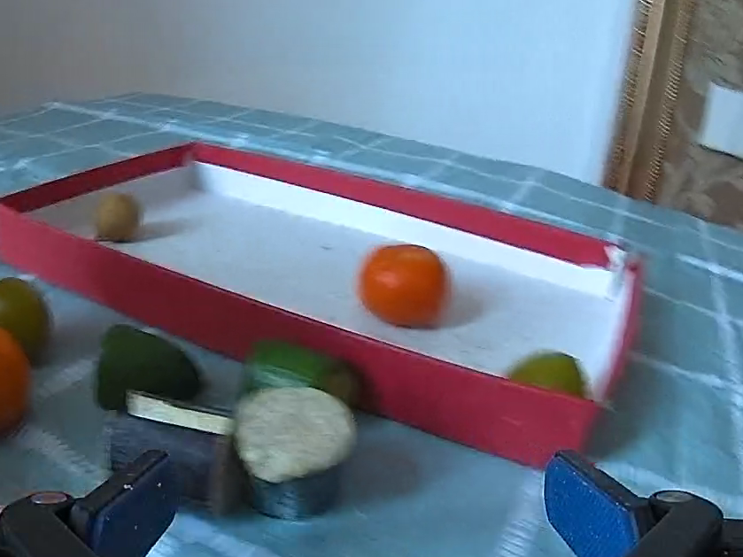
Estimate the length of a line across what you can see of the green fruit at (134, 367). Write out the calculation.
True size ≈ 3.6 cm
Opposite edges: (97, 367), (196, 367)
Apparent size = 196 − 97 = 99 px
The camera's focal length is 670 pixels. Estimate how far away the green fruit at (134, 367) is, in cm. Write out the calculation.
Distance = focal length × true size / apparent size = 670 × 3.6 / 99 = 24.4 cm
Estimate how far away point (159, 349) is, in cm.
23.4
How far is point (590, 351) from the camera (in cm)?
32.3
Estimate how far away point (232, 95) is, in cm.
99.2
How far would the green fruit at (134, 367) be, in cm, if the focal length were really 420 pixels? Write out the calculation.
Distance = focal length × true size / apparent size = 420 × 3.6 / 99 = 15.3 cm
